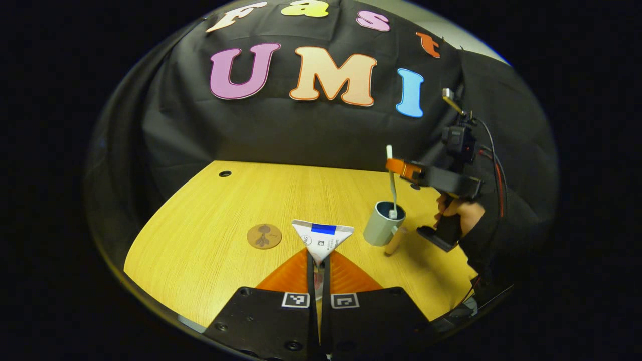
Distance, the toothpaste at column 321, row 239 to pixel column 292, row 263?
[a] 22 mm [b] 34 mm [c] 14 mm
b
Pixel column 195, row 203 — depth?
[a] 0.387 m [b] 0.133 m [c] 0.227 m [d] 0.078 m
a
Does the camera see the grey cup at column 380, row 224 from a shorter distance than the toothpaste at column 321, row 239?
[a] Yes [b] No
b
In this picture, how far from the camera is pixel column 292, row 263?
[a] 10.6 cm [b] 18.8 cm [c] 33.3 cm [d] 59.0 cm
a
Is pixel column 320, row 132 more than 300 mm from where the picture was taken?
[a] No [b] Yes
b
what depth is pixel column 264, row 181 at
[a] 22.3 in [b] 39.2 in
a
